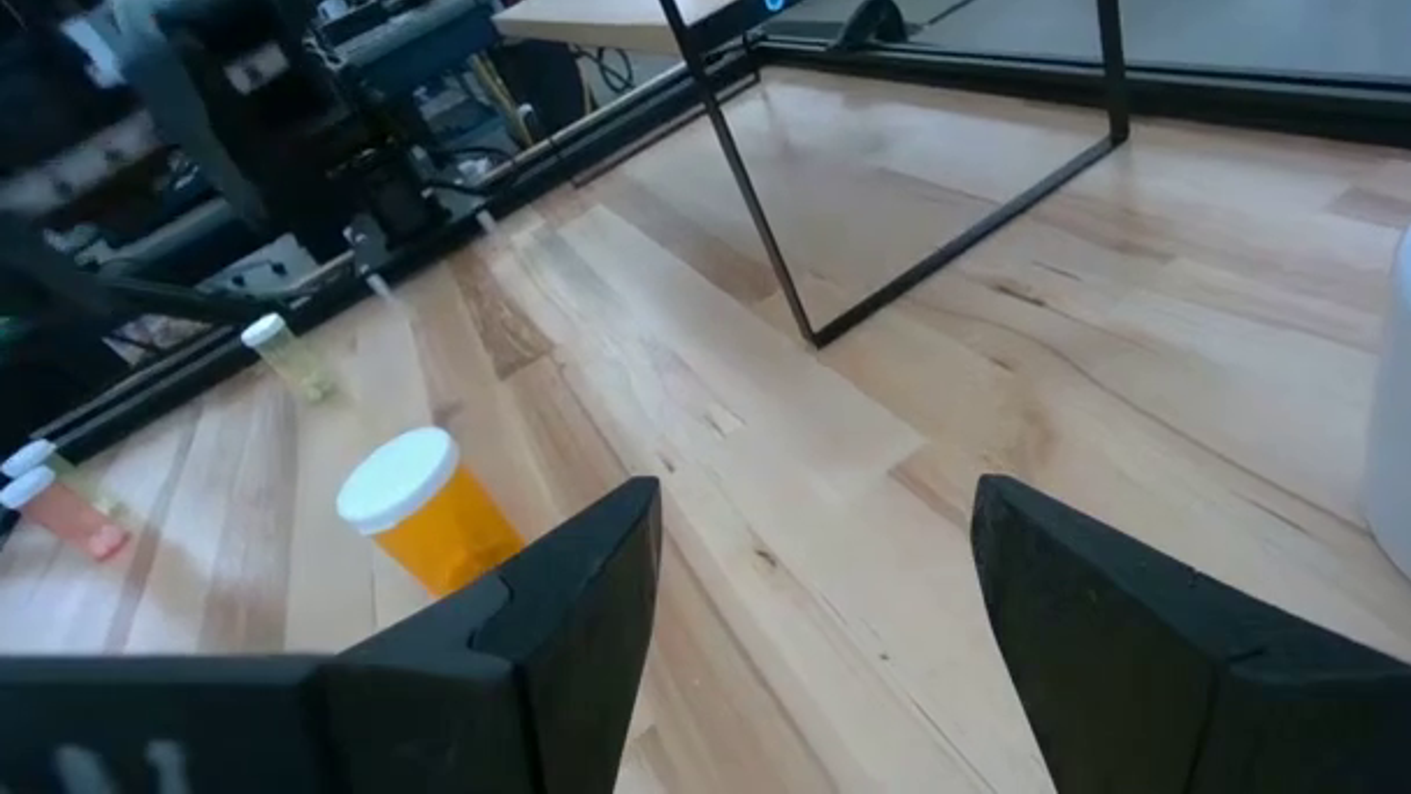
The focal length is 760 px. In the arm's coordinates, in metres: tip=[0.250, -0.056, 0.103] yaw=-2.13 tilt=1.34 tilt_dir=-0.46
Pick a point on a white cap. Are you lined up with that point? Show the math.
White cap: pixel (404, 472)
Going straight down, the gripper lands: below the image
Gap right in the image ≈ -0.162 m
Gap up in the image ≈ 0.119 m
Image right, in the arm's axes = (cos(yaw), sin(yaw)) = (cos(-2.13), sin(-2.13)) = (-0.531, -0.848)
Image up, in the arm's axes = (-sin(yaw), cos(yaw)) = (0.848, -0.531)
Move = gap right × image right + gap up × image up = -0.162 × (-0.531, -0.848) + 0.119 × (0.848, -0.531) = (0.187, 0.074) m
New position = tip + move = (0.250, -0.056) + (0.187, 0.074) = (0.437, 0.018) m
Length of the move = √(0.187² + 0.074²) = 0.201 m
Lined up (within 0.02 m)? 0.201 ≥ 0.02, so no
